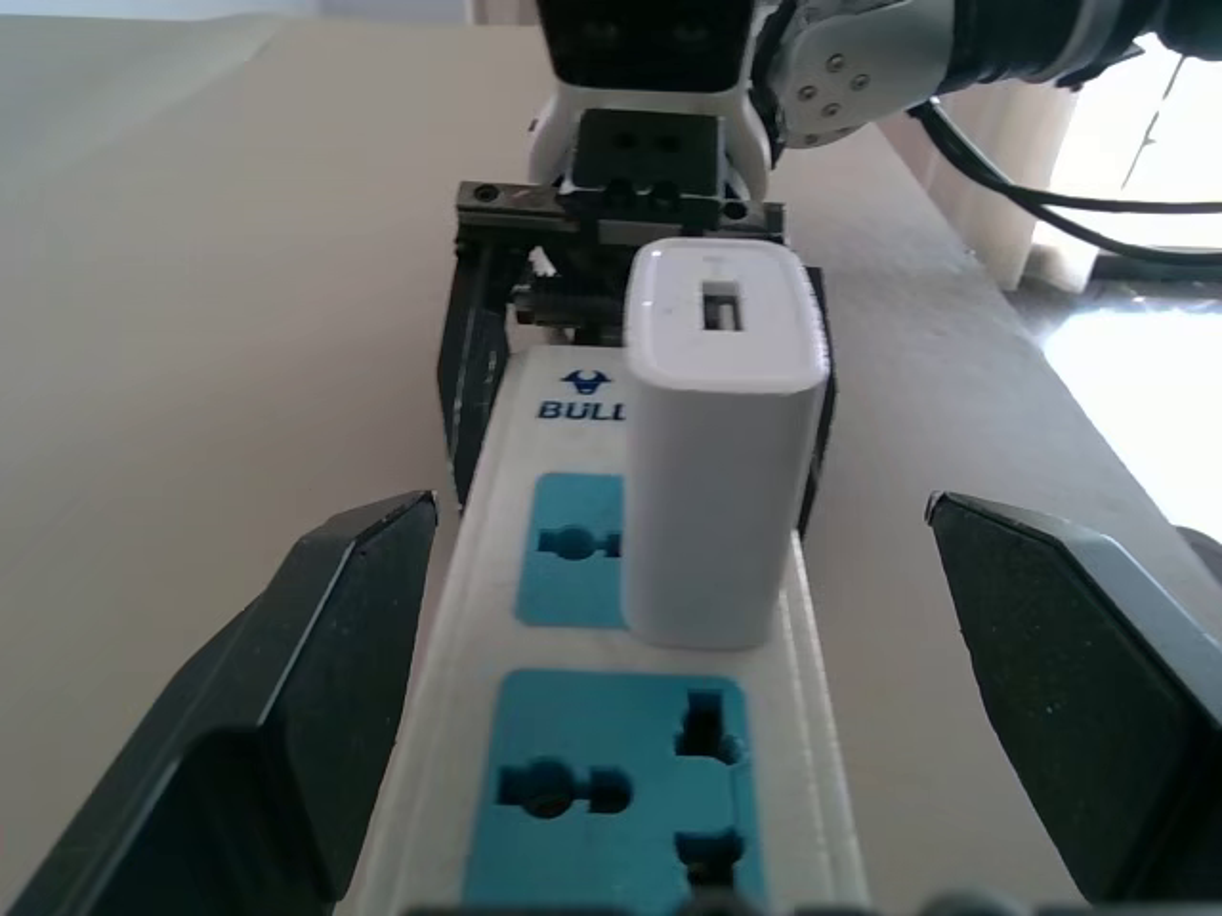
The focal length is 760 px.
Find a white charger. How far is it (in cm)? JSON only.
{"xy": [722, 432], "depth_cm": 8.3}
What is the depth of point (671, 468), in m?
0.087
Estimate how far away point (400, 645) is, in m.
0.092
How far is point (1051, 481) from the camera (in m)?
0.196
